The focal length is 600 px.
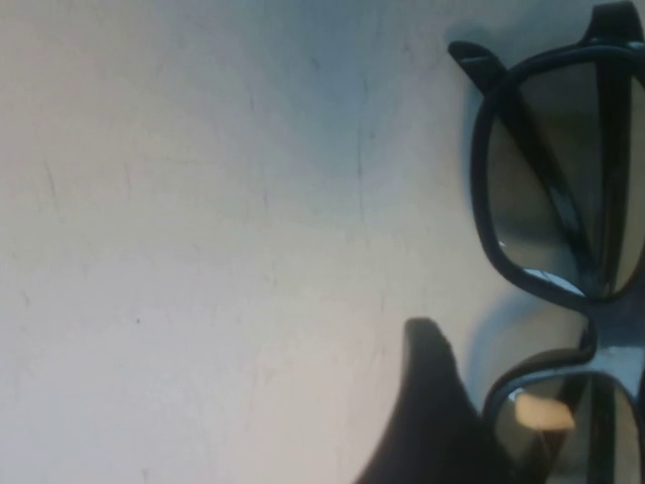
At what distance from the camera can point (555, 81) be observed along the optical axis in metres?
0.16

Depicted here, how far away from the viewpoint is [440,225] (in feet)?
0.56

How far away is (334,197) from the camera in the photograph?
0.542ft

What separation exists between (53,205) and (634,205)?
0.16m

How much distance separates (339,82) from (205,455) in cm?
11.5

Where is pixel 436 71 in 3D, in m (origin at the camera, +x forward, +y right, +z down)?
(0.158, 0.032, -0.046)

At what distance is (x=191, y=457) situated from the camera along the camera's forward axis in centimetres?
18.3

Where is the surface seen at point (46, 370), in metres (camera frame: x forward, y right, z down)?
(0.172, -0.075, 0.034)

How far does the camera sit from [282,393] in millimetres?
180

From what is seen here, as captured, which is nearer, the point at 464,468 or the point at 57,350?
the point at 464,468

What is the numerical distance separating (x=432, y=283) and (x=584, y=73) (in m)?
0.07

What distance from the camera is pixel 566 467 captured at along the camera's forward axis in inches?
7.29

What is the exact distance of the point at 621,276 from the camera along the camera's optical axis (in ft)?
0.56

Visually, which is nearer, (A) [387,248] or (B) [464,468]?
(B) [464,468]

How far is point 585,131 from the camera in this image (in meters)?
0.16

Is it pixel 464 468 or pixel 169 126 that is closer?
pixel 464 468

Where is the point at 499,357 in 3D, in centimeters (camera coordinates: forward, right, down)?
(18.3, 5.6, 3.3)

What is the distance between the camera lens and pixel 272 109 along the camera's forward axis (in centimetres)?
15.7

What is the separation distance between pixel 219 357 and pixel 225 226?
39mm

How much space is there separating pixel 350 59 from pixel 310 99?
0.55 inches

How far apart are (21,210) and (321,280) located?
0.267 ft
